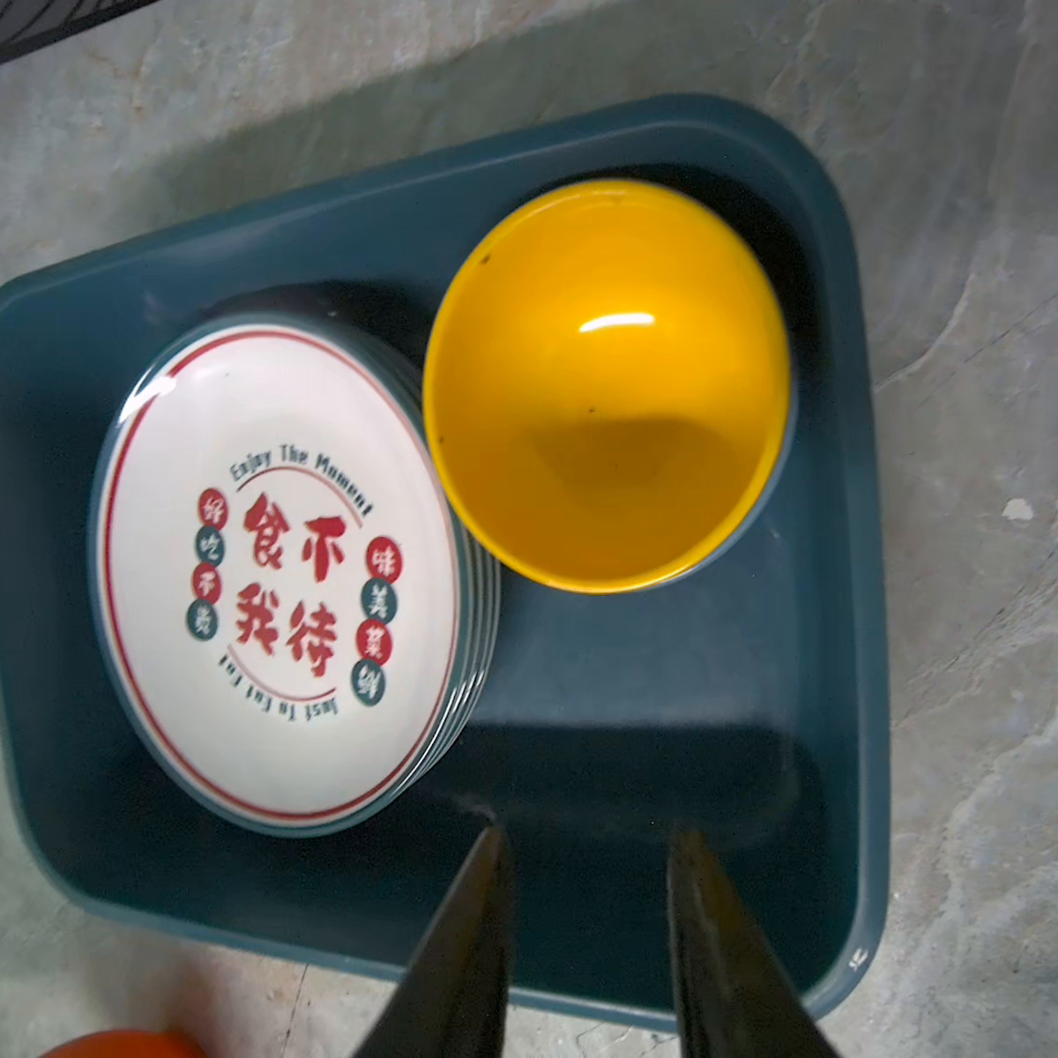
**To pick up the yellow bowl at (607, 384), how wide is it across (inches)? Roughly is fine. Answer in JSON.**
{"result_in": 4}

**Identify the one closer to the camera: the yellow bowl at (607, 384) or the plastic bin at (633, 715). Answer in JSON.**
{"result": "yellow bowl"}

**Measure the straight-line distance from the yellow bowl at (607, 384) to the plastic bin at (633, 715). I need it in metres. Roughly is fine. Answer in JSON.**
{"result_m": 0.12}

